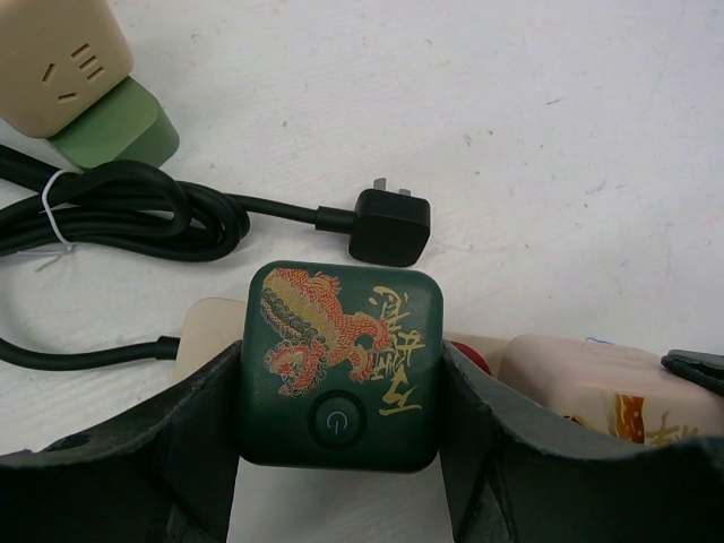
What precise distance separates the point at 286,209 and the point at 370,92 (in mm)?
92

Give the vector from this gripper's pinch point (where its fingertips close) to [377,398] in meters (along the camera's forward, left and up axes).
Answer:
(-0.033, -0.010, -0.008)

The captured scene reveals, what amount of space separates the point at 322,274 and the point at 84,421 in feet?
0.470

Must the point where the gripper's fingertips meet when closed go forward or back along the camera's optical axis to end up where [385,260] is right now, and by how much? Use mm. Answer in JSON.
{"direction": "forward", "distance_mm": 66}

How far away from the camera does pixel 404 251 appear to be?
21.0 centimetres

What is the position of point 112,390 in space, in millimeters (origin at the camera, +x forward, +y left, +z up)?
(191, 113, -51)

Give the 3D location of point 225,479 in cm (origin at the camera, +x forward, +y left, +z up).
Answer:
(11.5, 3.8, -5.4)

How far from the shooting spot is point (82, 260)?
201mm

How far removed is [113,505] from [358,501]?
15.3cm

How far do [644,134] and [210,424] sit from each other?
0.944 feet

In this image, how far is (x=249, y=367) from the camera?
0.116m

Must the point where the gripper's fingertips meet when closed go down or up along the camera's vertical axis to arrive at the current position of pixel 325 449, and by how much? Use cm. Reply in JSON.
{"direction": "down", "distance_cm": 2.0}

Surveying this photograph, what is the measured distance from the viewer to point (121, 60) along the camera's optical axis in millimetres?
180

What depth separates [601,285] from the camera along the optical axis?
0.239 metres

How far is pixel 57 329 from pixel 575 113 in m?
0.296

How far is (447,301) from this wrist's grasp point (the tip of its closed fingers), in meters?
0.090

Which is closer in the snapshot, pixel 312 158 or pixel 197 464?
pixel 197 464

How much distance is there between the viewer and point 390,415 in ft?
0.378

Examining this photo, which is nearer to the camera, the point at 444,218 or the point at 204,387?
the point at 204,387

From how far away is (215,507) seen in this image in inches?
4.19

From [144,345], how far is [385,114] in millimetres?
168

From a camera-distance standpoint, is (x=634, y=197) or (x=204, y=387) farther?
(x=634, y=197)

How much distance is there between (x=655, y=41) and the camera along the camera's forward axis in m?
0.283

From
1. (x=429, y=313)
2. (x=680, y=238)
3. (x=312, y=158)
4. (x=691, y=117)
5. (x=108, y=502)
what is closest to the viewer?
(x=108, y=502)

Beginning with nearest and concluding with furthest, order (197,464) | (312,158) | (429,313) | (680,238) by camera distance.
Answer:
1. (197,464)
2. (429,313)
3. (312,158)
4. (680,238)

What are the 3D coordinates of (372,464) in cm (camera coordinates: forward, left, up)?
(11.5, -0.1, -4.9)

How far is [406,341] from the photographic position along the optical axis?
0.118 meters
